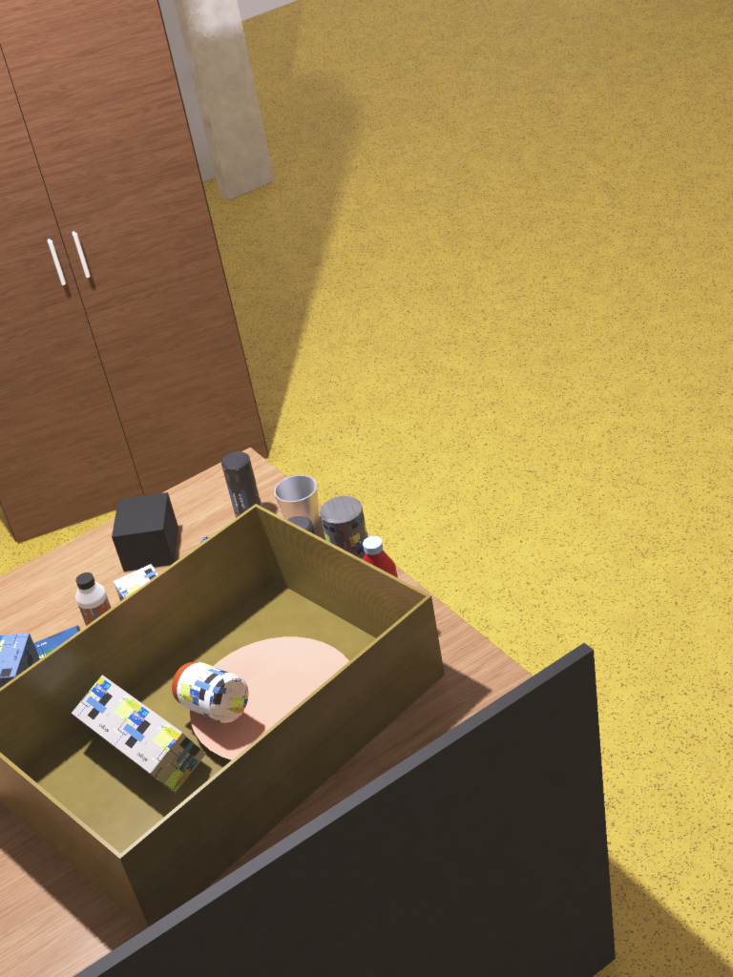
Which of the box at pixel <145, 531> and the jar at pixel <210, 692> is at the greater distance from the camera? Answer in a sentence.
Of the box at pixel <145, 531> and the jar at pixel <210, 692>, the camera is farther from the box.
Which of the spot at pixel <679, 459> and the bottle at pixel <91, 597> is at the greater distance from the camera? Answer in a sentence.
Of the spot at pixel <679, 459> and the bottle at pixel <91, 597>, the camera is farther from the spot at pixel <679, 459>.
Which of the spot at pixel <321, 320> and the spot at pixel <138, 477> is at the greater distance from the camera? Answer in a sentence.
Of the spot at pixel <321, 320> and the spot at pixel <138, 477>, the camera is farther from the spot at pixel <321, 320>.
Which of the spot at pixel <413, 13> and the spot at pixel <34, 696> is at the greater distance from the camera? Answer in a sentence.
Of the spot at pixel <413, 13> and the spot at pixel <34, 696>, the camera is farther from the spot at pixel <413, 13>.
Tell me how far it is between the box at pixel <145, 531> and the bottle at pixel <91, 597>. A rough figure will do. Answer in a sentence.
As the crow flies, the box at pixel <145, 531> to the bottle at pixel <91, 597> is 0.2 metres.
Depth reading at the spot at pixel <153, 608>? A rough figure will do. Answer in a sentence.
The spot at pixel <153, 608> is at a depth of 2.2 metres.
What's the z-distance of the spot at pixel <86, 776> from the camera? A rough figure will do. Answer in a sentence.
From the viewpoint of this photo, the spot at pixel <86, 776> is 2.1 metres away.
